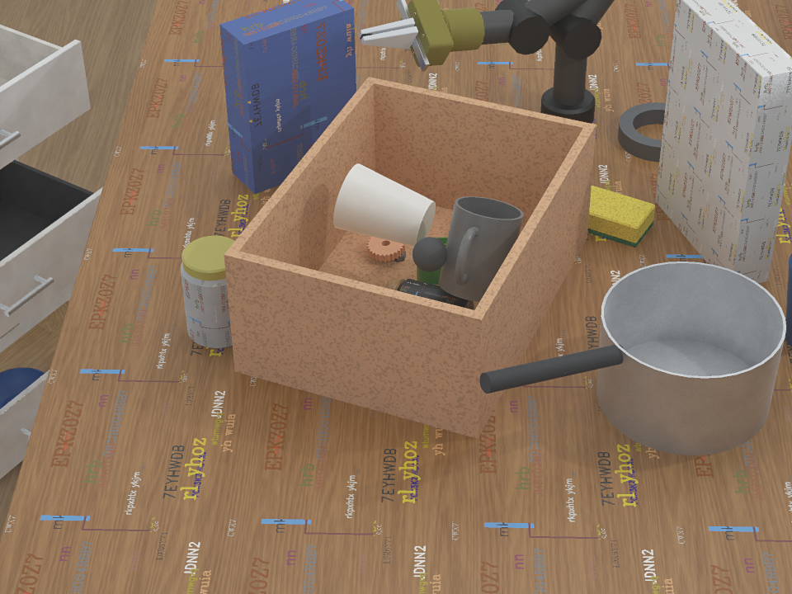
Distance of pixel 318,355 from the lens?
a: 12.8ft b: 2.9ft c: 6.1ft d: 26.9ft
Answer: c
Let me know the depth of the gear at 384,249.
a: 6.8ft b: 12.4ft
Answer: a
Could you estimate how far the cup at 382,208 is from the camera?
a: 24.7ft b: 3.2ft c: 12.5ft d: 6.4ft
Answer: d
